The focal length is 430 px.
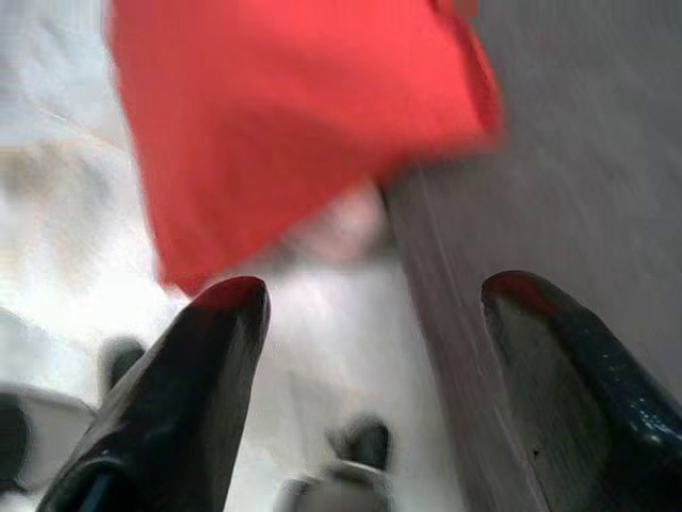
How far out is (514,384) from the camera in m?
0.087

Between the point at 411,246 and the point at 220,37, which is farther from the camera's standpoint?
the point at 411,246

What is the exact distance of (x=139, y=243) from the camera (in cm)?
67.4

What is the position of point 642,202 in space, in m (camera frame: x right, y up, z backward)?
(0.148, 0.025, -0.208)

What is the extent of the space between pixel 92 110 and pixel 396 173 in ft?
2.172

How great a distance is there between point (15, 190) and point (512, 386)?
0.852m

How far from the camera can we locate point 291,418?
0.638 meters

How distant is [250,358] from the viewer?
0.088m

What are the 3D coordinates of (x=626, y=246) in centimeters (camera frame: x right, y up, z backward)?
(14.0, 0.3, -20.7)

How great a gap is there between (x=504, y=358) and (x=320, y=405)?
1.920 ft

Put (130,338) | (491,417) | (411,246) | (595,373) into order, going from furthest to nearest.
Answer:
(130,338)
(411,246)
(491,417)
(595,373)

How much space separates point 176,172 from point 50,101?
56.2 centimetres

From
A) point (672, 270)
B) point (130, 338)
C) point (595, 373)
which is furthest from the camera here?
point (130, 338)

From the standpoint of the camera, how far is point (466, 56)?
222 mm

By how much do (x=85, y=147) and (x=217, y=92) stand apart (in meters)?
0.582

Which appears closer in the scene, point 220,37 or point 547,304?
point 547,304

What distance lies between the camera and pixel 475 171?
22.8cm

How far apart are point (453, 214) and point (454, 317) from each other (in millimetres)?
62

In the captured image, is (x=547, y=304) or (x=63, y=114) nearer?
(x=547, y=304)

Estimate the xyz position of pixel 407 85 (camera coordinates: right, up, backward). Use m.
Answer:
(0.034, 0.085, -0.216)

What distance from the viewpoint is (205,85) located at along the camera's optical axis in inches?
9.70

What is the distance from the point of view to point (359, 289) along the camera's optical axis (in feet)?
2.107

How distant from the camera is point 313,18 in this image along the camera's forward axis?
216 mm
